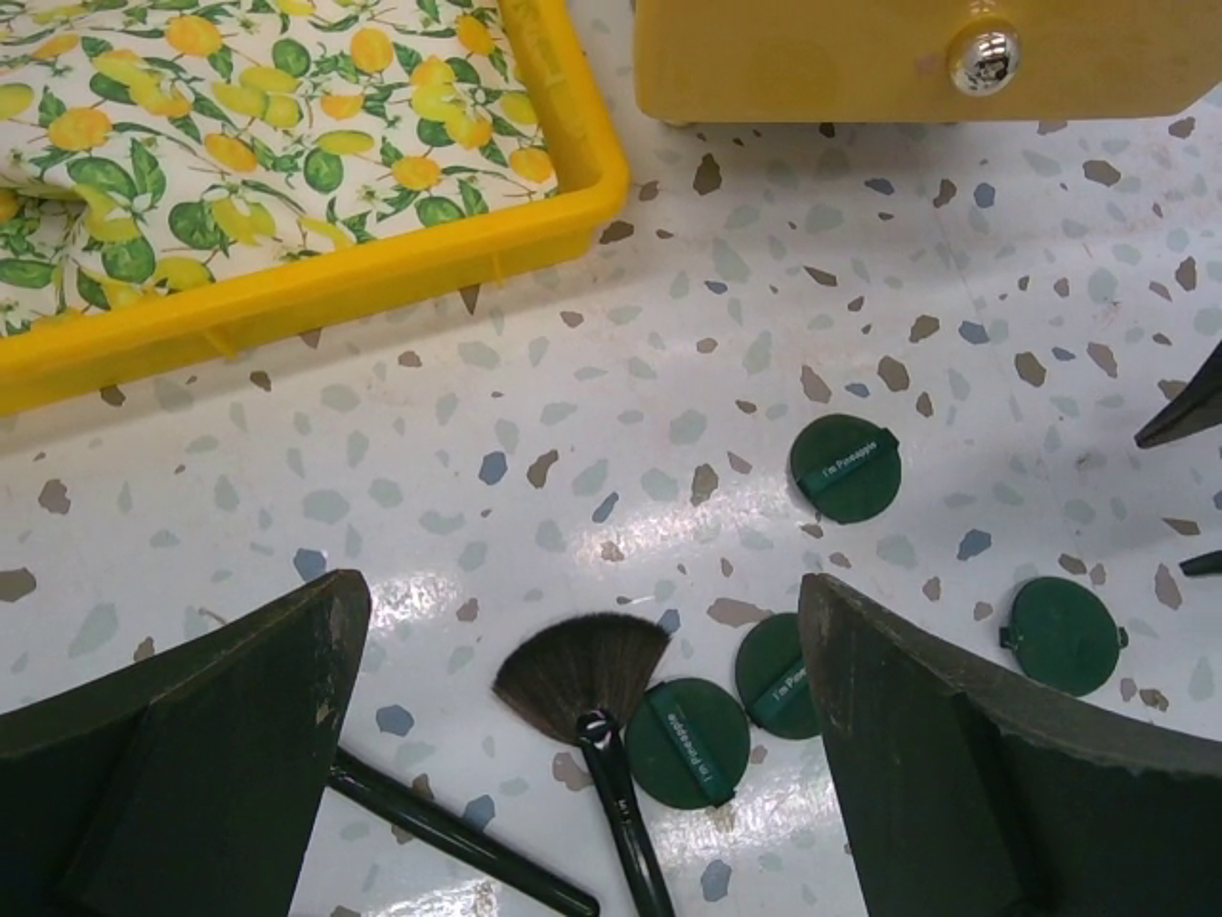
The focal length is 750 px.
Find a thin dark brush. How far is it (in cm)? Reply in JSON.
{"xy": [587, 663], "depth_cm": 30.6}
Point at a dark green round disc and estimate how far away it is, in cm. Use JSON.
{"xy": [770, 654], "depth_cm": 32.0}
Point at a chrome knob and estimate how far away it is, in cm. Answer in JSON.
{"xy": [986, 58], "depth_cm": 23.8}
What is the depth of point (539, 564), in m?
0.328
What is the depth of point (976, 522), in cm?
34.7
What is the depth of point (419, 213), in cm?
32.9
